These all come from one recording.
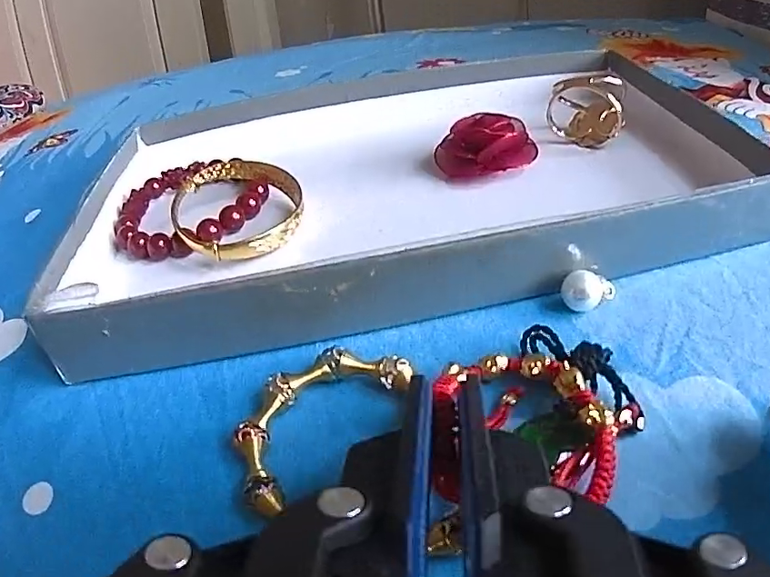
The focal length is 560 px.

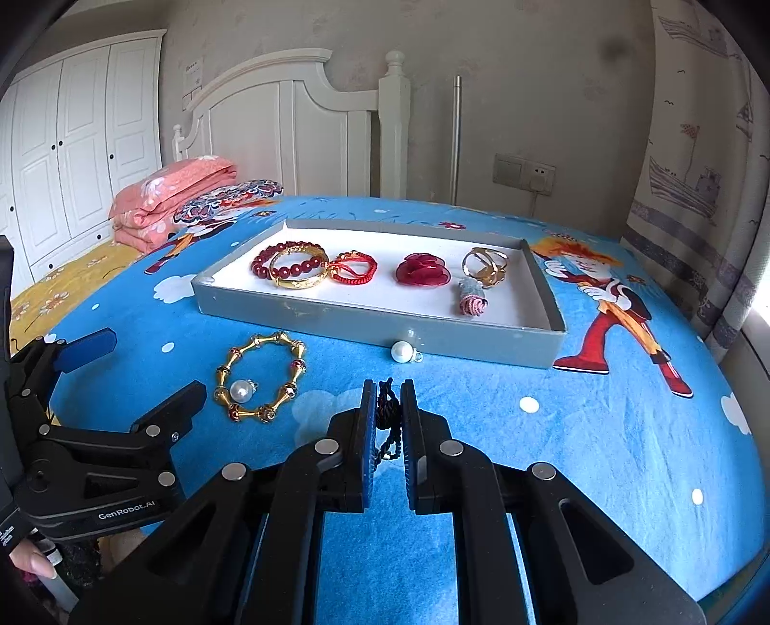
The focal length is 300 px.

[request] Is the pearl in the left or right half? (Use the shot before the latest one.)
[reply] right
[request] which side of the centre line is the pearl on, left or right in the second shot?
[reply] left
